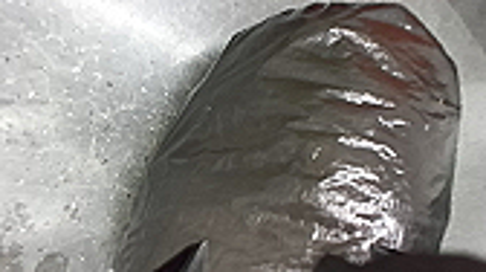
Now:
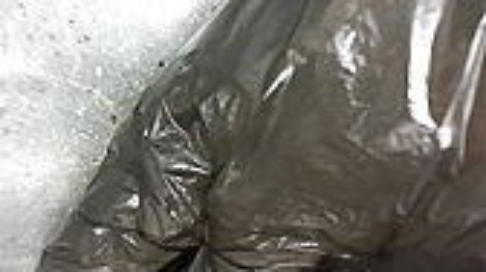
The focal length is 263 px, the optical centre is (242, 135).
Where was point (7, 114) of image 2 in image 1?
[79, 214]
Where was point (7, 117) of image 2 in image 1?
[80, 216]
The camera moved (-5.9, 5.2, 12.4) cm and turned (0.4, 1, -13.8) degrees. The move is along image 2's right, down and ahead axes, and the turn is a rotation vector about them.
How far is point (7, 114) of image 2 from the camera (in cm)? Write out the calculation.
Match in image 1: (79, 214)
Lens distortion: small
Without the rotation = (79, 214) rotated by (-0.4, -1, 13.8) degrees = (58, 175)
Parallax in y = 175 − 114 = 61 px
Pixels from centre = 175 − 135 = 40 px
Depth = (focal length × move down − pixels from centre × move ahead) / parallax = (263 × 5.2 − 40 × 12.4) / 61 = (1367.6 − 496) / 61 = 871.6 / 61 = 14.3 cm
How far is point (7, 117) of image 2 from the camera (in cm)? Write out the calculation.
Match in image 1: (80, 216)
Lens distortion: small
Without the rotation = (80, 216) rotated by (-0.4, -1, 13.8) degrees = (58, 177)
Parallax in y = 177 − 117 = 60 px
Pixels from centre = 177 − 135 = 42 px
Depth = (focal length × move down − pixels from centre × move ahead) / parallax = (263 × 5.2 − 42 × 12.4) / 60 = (1367.6 − 520.8) / 60 = 846.8 / 60 = 14.1 cm
